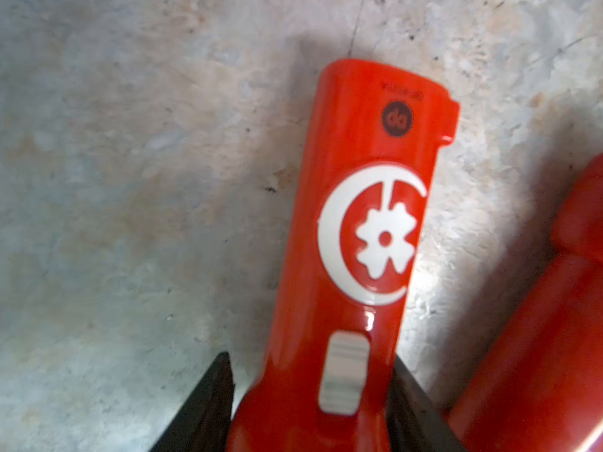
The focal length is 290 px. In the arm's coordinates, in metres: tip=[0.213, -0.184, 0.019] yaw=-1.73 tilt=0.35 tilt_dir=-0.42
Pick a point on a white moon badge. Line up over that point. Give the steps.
White moon badge: pixel (373, 174)
Where the gripper would land: (306, 363)
Error right in the picture ≈ 0.015 m
Error up in the picture ≈ 0.058 m
Picture right, in the arm's axes = (cos(yaw), sin(yaw)) = (cos(-1.73), sin(-1.73)) = (-0.159, -0.987)
Picture up, in the arm's axes = (-sin(yaw), cos(yaw)) = (0.987, -0.159)
Move = error right * picture right + error up * picture up = 0.015 * (-0.159, -0.987) + 0.058 * (0.987, -0.159) = (0.055, -0.024) m
Goal = tip + move = (0.213, -0.184) + (0.055, -0.024) = (0.268, -0.208) m
Length of the move = sqrt(0.055^2 + (-0.024)^2) = 0.060 m
Already lined up (within 0.02 m)? 0.060 >= 0.02, so no
